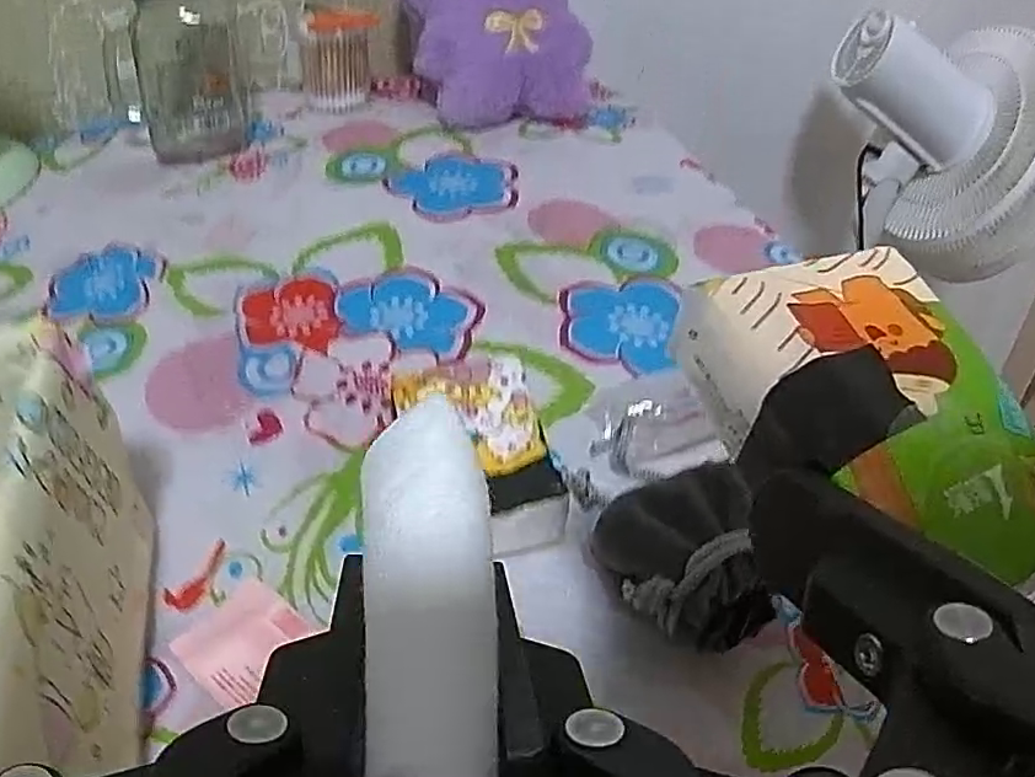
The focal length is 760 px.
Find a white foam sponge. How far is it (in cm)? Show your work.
Pixel: (425, 607)
Edge pixels: (365, 684), (498, 683)
Span in pixels = √((498 − 365)² + (684 − 683)²) = 133 px
Actual span ≈ 1.6 cm
Distance = focal length × actual span / span in pixels = 760 × 1.6 / 133 = 9.1 cm
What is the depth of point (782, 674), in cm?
21.1
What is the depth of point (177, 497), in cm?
28.1
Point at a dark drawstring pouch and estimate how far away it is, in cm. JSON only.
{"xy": [691, 558], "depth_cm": 20.7}
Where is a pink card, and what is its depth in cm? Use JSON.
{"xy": [236, 639], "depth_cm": 22.2}
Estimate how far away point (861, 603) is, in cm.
7.5
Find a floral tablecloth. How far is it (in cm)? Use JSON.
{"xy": [443, 214], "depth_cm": 43.6}
